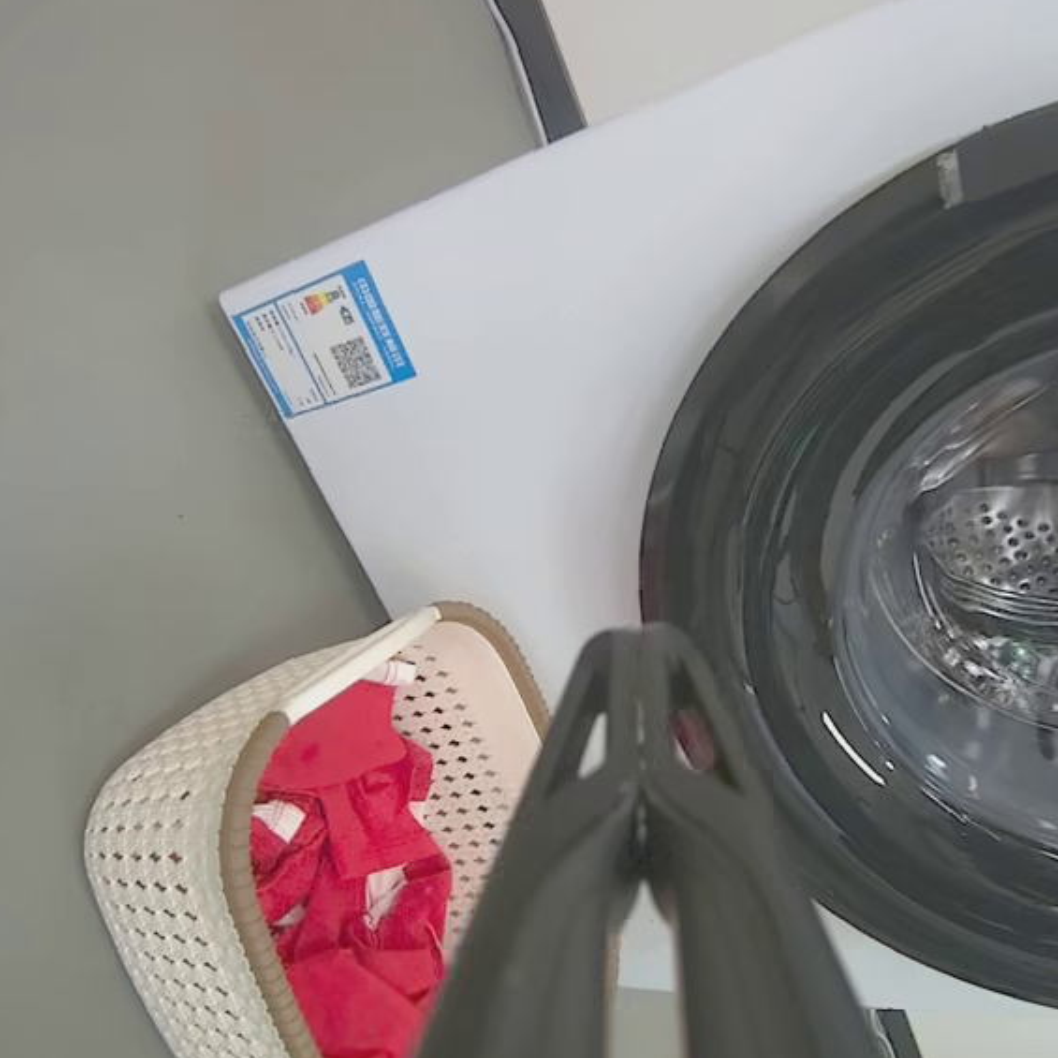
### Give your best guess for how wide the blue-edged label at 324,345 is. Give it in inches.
About 2.5 in across.

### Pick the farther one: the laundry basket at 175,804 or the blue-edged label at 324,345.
The blue-edged label.

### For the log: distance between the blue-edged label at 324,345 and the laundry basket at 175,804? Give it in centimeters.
Approximately 27.0 cm.

